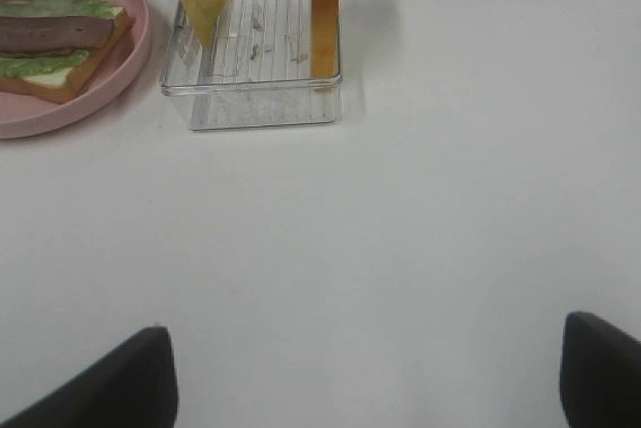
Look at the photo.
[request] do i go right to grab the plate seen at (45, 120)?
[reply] No.
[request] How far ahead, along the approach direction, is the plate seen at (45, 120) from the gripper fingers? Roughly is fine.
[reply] Roughly 33 centimeters ahead of the tips.
